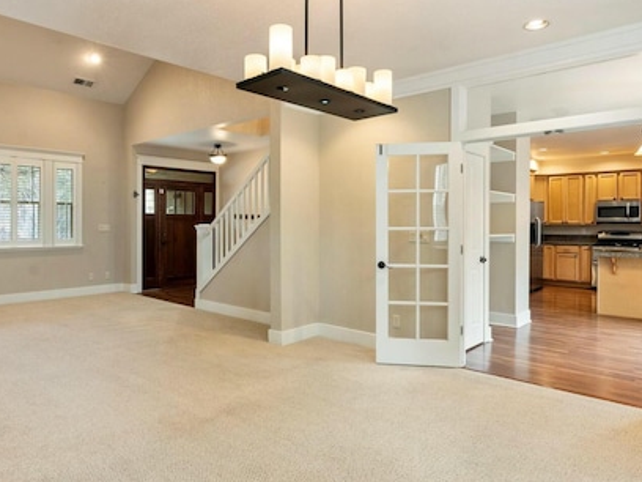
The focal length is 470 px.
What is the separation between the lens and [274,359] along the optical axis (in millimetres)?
4431

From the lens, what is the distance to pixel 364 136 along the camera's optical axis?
16.2ft

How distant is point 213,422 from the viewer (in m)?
3.02

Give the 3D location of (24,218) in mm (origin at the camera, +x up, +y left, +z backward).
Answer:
(370, 4778, -7202)

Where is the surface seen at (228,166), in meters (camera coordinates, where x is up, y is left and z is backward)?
(1.60, 1.98, -9.78)

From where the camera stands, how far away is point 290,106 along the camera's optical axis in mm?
4905

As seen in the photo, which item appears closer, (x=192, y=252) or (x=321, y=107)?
(x=321, y=107)

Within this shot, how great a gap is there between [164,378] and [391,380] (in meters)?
1.88

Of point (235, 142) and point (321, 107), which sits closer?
point (321, 107)

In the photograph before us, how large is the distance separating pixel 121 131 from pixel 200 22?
586 centimetres

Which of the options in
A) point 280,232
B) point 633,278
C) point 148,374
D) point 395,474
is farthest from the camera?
point 633,278

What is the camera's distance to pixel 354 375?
4.03 m

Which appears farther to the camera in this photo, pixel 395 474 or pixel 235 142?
pixel 235 142

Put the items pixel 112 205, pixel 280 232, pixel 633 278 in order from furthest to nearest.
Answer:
pixel 112 205 → pixel 633 278 → pixel 280 232

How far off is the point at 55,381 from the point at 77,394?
16.2 inches

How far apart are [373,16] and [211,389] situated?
2995 mm

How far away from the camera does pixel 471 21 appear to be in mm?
3313

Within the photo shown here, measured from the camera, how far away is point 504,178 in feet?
19.9

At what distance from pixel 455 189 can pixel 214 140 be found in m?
5.05

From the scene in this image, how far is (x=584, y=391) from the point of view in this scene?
12.4 feet

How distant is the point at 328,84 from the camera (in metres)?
2.43

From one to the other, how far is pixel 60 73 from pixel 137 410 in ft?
20.1

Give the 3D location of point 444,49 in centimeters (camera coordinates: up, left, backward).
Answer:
(158, -100, -385)
